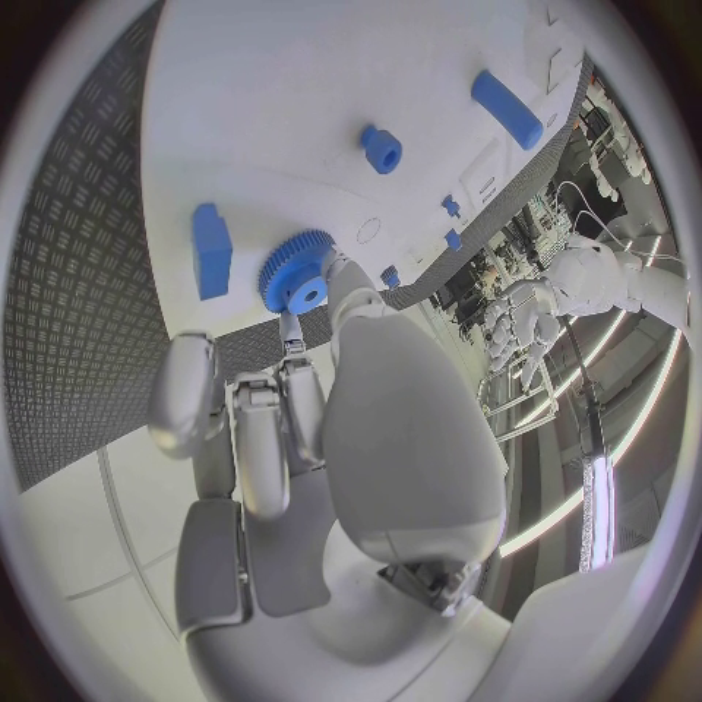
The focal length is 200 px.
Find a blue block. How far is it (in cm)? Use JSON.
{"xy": [211, 237], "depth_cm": 5.7}
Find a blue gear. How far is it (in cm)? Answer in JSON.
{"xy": [291, 278], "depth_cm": 12.1}
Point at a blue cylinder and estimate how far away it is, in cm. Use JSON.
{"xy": [383, 152], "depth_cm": 6.0}
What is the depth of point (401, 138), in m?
0.08
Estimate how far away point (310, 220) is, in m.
0.11
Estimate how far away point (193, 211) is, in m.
0.06
